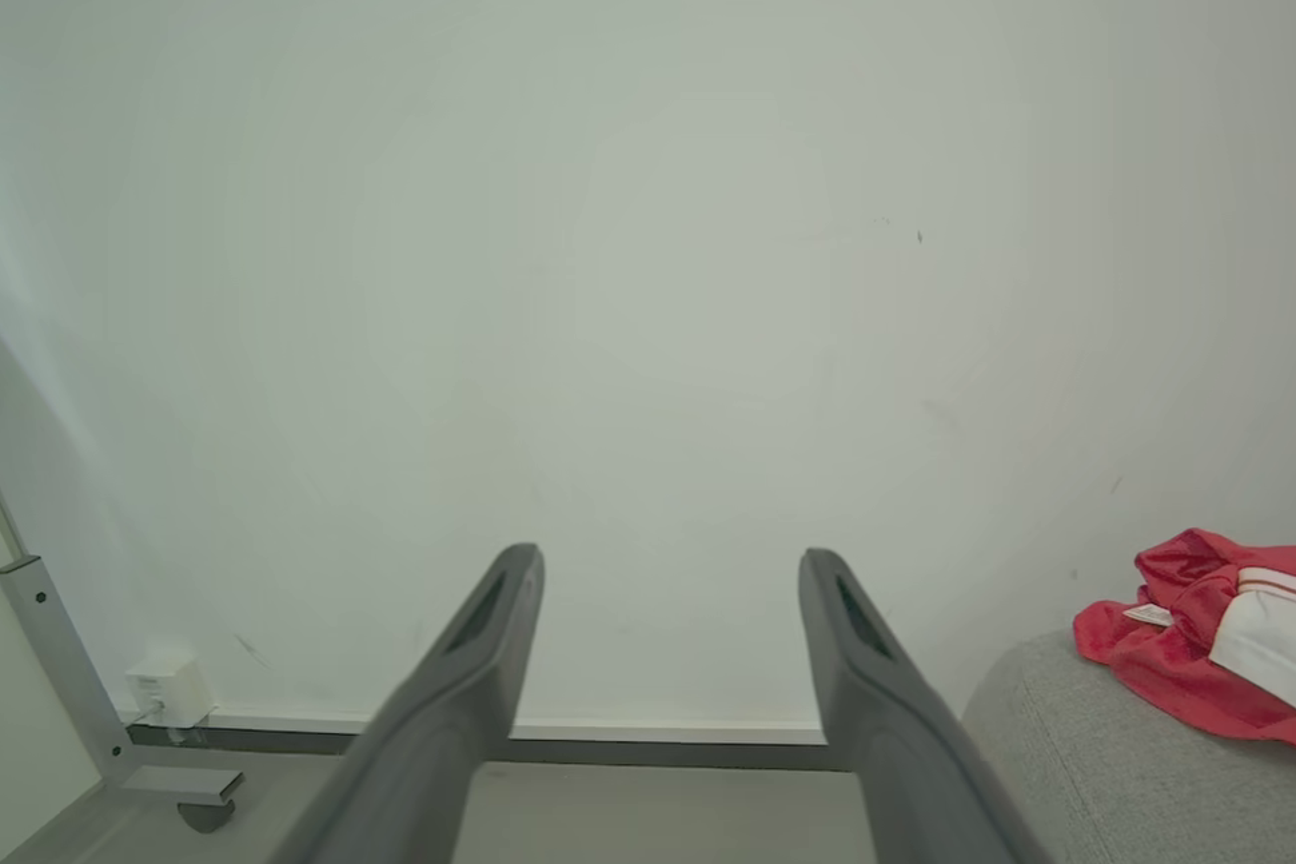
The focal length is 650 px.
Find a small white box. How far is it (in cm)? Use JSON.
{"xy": [174, 697], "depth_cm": 88.8}
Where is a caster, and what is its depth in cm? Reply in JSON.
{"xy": [203, 817], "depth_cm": 80.6}
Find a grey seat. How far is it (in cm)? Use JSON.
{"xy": [1229, 844], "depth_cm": 26.9}
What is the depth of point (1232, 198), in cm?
50.7
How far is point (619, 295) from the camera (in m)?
0.63
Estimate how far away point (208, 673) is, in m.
0.92
